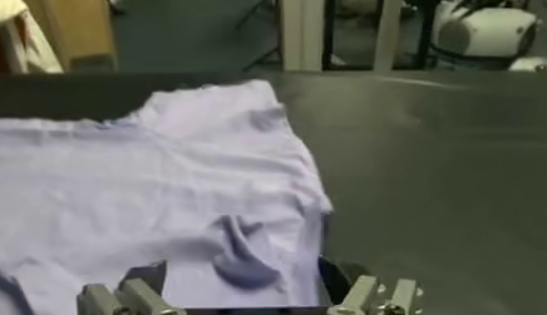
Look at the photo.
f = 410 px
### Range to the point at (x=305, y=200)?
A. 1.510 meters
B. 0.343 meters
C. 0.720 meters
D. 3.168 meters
B

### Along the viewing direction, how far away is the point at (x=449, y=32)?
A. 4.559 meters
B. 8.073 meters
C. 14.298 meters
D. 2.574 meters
D

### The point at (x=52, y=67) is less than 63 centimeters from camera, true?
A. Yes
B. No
B

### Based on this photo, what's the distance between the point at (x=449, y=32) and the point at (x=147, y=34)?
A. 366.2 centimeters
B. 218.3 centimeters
B

